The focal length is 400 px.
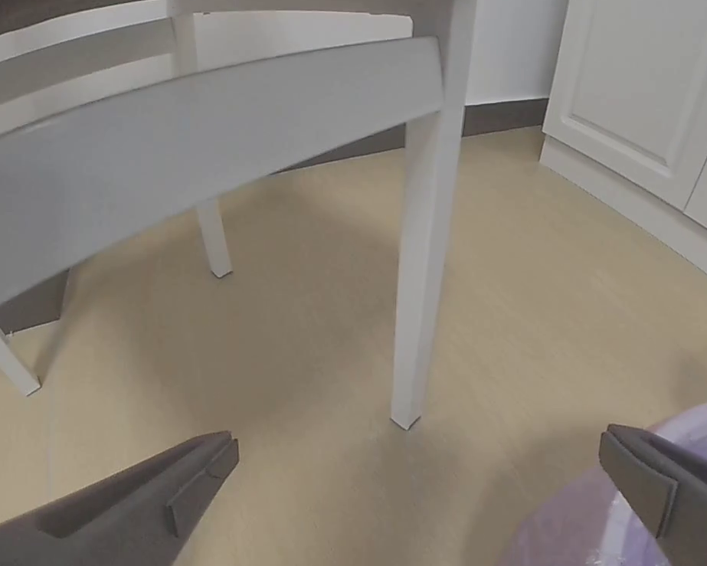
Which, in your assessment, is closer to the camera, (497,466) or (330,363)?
(497,466)

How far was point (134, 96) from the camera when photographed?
9.3cm

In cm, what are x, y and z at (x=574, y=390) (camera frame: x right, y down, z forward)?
(27.1, 14.1, 44.4)

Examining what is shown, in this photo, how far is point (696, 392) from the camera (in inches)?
16.27

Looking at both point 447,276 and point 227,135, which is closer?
point 227,135

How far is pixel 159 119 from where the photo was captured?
0.330ft

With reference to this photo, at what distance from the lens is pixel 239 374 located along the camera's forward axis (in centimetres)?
48.6

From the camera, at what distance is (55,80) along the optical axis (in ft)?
1.03

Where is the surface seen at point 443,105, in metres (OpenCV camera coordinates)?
(0.047, -0.095, 0.195)

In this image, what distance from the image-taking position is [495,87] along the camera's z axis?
95.4 centimetres

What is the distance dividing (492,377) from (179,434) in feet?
1.23

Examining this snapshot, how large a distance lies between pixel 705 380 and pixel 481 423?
34.9cm

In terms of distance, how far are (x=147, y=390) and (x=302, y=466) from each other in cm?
21.9

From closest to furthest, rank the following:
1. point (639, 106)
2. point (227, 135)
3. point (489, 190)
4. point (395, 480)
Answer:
1. point (227, 135)
2. point (395, 480)
3. point (639, 106)
4. point (489, 190)

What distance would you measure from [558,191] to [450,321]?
49.6 cm

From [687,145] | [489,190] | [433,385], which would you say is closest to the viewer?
[433,385]

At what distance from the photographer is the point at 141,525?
0.208ft

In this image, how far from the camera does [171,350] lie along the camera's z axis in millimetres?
513

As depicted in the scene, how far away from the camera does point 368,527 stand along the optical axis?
0.35 meters

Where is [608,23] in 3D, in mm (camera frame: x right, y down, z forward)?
(492, -508, 578)

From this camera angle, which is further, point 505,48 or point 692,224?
point 505,48

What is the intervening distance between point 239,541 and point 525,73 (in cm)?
119.1

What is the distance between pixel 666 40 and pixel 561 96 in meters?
0.28
